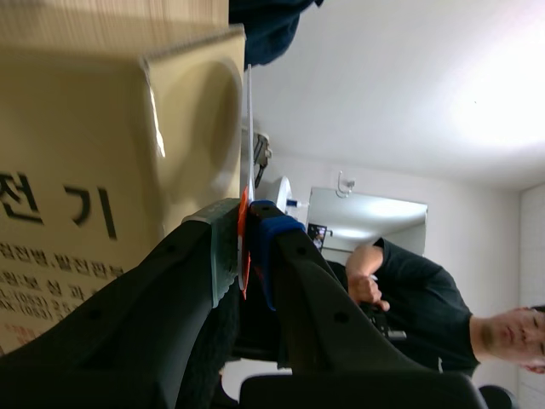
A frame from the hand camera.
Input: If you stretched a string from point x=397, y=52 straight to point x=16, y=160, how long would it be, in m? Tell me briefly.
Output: It's about 1.44 meters.
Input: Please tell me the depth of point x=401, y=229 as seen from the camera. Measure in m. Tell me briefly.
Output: Depth: 2.66 meters.
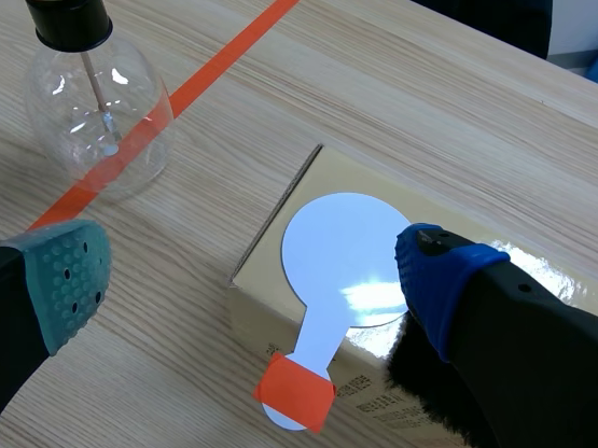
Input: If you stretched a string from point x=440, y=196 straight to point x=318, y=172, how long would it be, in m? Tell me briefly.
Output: It's about 0.17 meters.
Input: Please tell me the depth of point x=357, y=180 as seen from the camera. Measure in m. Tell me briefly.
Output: Depth: 0.23 meters.
